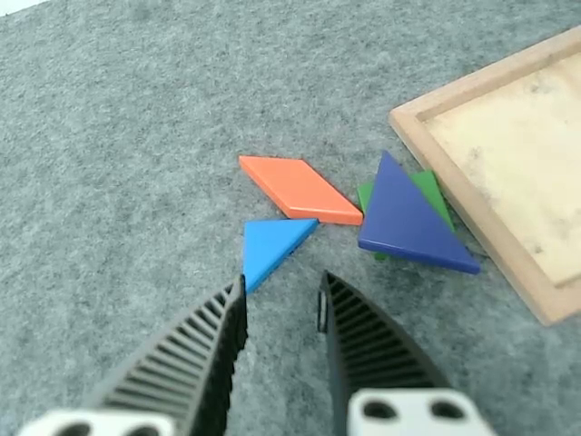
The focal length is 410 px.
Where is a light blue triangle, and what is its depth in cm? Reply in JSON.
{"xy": [270, 246], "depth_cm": 17.9}
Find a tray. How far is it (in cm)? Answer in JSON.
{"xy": [481, 84], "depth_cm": 19.9}
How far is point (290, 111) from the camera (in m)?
0.217
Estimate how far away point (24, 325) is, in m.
0.175
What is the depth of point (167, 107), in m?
0.228
